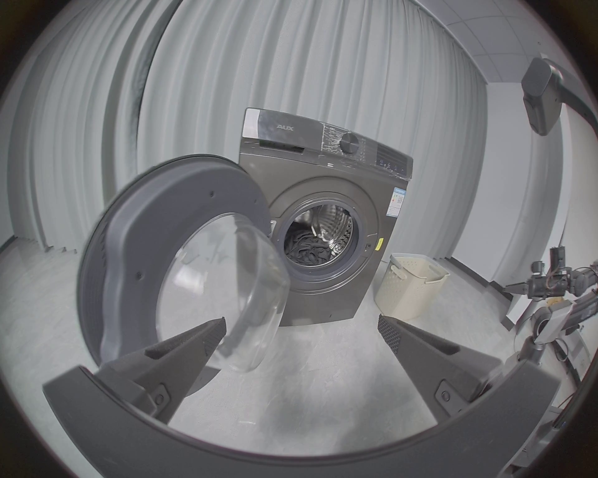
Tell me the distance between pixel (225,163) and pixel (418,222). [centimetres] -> 176.3 cm
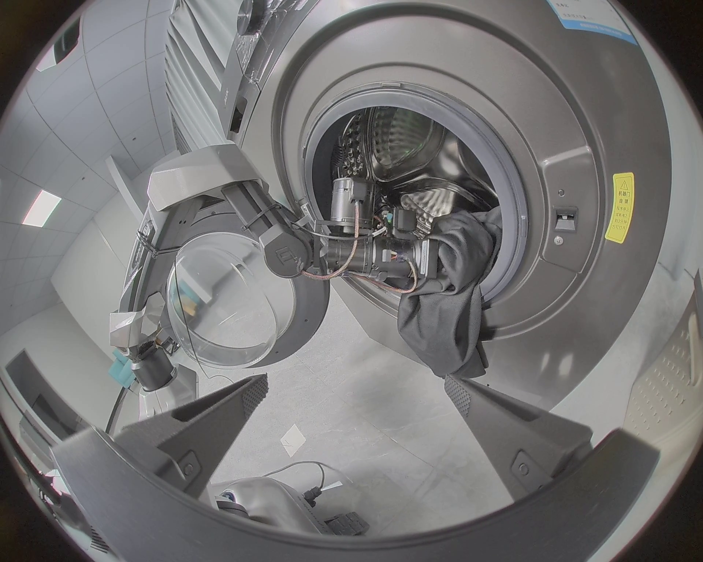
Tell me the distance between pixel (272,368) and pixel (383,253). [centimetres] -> 89.0 cm
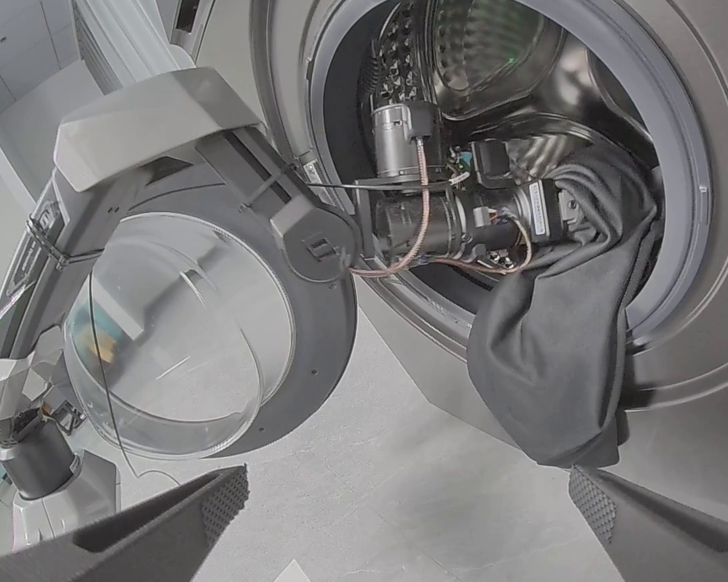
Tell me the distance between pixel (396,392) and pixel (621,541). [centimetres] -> 75.4 cm
